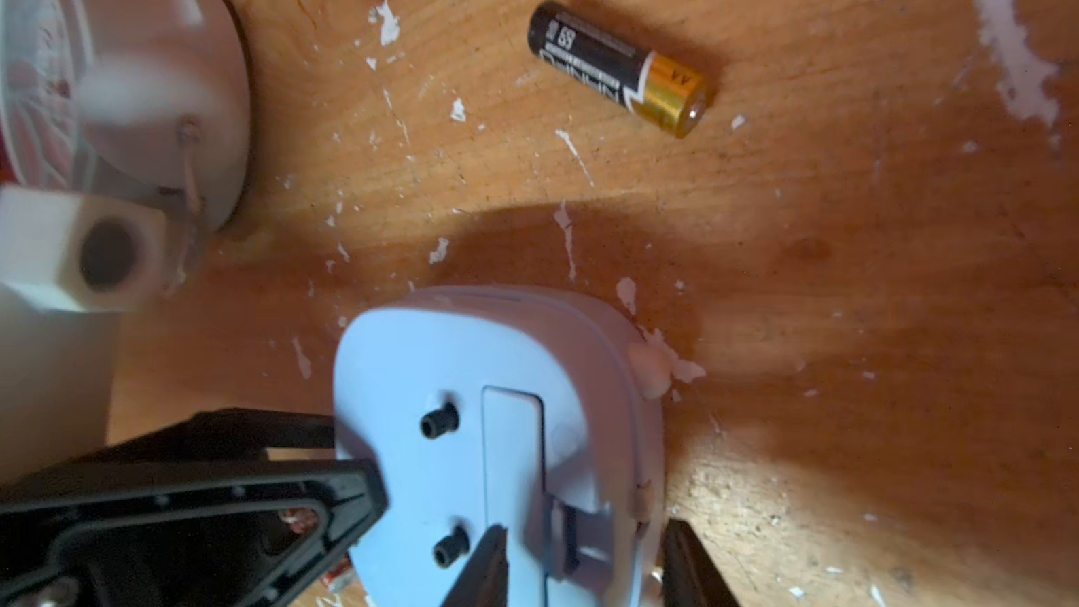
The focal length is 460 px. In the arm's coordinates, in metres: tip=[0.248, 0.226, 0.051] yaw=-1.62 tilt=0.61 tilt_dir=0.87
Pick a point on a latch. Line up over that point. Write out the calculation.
Latch: at (574, 538)
Going straight down, the gripper lands at: (597, 543)
Error right in the picture ≈ -0.005 m
Error up in the picture ≈ 0.000 m
Picture right, in the arm's axes = (cos(yaw), sin(yaw)) = (cos(-1.62), sin(-1.62)) = (-0.049, -0.999)
Picture up, in the arm's axes = (-sin(yaw), cos(yaw)) = (0.999, -0.049)
Move = error right × picture right + error up × picture up = -0.005 × (-0.049, -0.999) + 0.000 × (0.999, -0.049) = (0.000, 0.005) m
Goal = tip + move = (0.248, 0.226) + (0.000, 0.005) = (0.248, 0.231) m
Length of the move = √(0.000² + 0.005²) = 0.005 m
Already lined up (within 0.02 m)? 0.005 < 0.02, so yes
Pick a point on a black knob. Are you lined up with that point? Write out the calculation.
Black knob: at (450, 553)
Going straight down, the gripper lands at: (597, 543)
Error right in the picture ≈ -0.034 m
Error up in the picture ≈ -0.009 m
Picture right, in the arm's axes = (cos(yaw), sin(yaw)) = (cos(-1.62), sin(-1.62)) = (-0.049, -0.999)
Picture up, in the arm's axes = (-sin(yaw), cos(yaw)) = (0.999, -0.049)
Move = error right × picture right + error up × picture up = -0.034 × (-0.049, -0.999) + (-0.009) × (0.999, -0.049) = (-0.007, 0.034) m
Goal = tip + move = (0.248, 0.226) + (-0.007, 0.034) = (0.241, 0.260) m
Length of the move = √((-0.007)² + 0.034²) = 0.035 m
Lined up (within 0.02 m)? 0.035 ≥ 0.02, so no
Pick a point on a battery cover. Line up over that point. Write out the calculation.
Battery cover: at (512, 448)
Going straight down, the gripper lands at: (597, 543)
Error right in the picture ≈ -0.020 m
Error up in the picture ≈ 0.016 m
Picture right, in the arm's axes = (cos(yaw), sin(yaw)) = (cos(-1.62), sin(-1.62)) = (-0.049, -0.999)
Picture up, in the arm's axes = (-sin(yaw), cos(yaw)) = (0.999, -0.049)
Move = error right × picture right + error up × picture up = -0.020 × (-0.049, -0.999) + 0.016 × (0.999, -0.049) = (0.017, 0.019) m
Goal = tip + move = (0.248, 0.226) + (0.017, 0.019) = (0.265, 0.245) m
Length of the move = √(0.017² + 0.019²) = 0.025 m
Already lined up (within 0.02 m)? 0.025 ≥ 0.02, so no
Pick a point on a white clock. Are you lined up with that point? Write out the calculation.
White clock: at (151, 80)
Going straight down, the gripper lands at: (597, 543)
Error right in the picture ≈ -0.177 m
Error up in the picture ≈ 0.110 m
Picture right, in the arm's axes = (cos(yaw), sin(yaw)) = (cos(-1.62), sin(-1.62)) = (-0.049, -0.999)
Picture up, in the arm's axes = (-sin(yaw), cos(yaw)) = (0.999, -0.049)
Move = error right × picture right + error up × picture up = -0.177 × (-0.049, -0.999) + 0.110 × (0.999, -0.049) = (0.119, 0.171) m
Goal = tip + move = (0.248, 0.226) + (0.119, 0.171) = (0.367, 0.397) m
Length of the move = √(0.119² + 0.171²) = 0.208 m
Lined up (within 0.02 m)? 0.208 ≥ 0.02, so no
